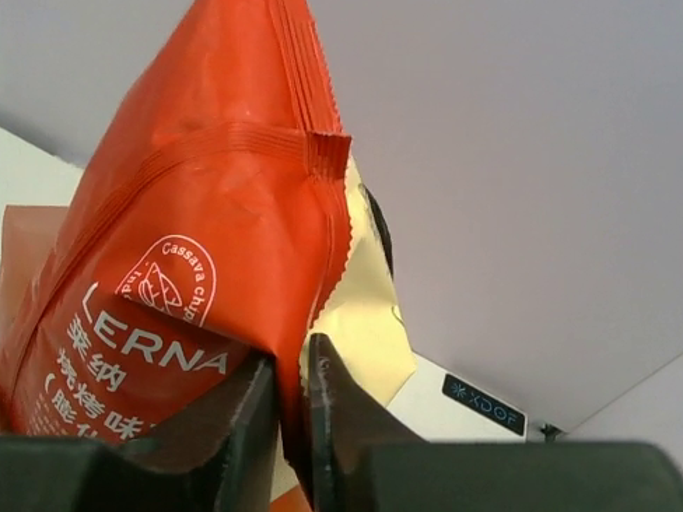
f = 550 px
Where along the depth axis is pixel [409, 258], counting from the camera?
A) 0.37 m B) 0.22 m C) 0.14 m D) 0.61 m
D
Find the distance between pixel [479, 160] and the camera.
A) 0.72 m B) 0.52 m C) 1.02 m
B
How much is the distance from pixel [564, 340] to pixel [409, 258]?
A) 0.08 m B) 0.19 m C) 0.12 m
B
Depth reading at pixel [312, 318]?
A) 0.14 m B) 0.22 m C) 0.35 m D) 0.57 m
A
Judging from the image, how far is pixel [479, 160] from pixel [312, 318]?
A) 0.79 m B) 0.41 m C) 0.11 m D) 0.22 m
B
